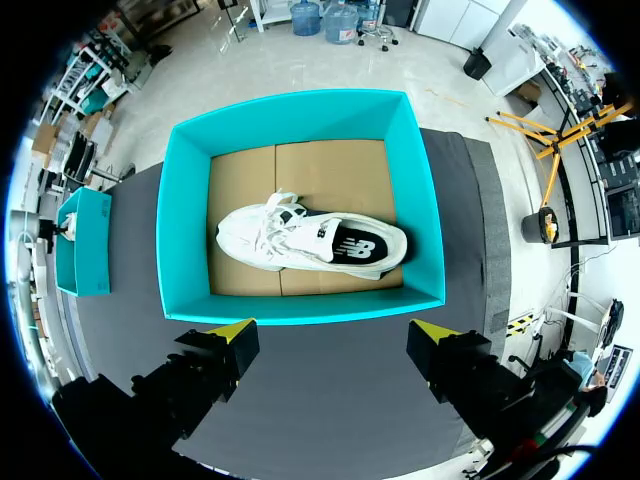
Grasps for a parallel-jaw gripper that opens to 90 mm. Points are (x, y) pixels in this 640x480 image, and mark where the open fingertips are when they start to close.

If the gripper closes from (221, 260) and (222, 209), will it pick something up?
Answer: No

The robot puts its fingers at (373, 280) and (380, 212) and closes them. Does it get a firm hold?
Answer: No

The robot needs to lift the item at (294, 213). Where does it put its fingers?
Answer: [[315, 277], [320, 207]]

